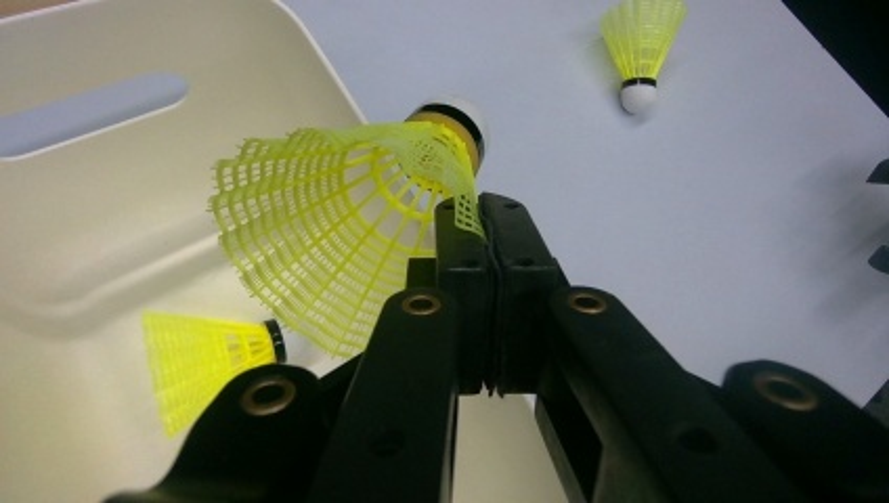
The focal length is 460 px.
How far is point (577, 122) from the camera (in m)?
0.366
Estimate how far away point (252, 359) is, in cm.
26.3
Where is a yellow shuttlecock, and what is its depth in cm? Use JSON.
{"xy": [640, 24], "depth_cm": 34.9}
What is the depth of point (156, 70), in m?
0.191
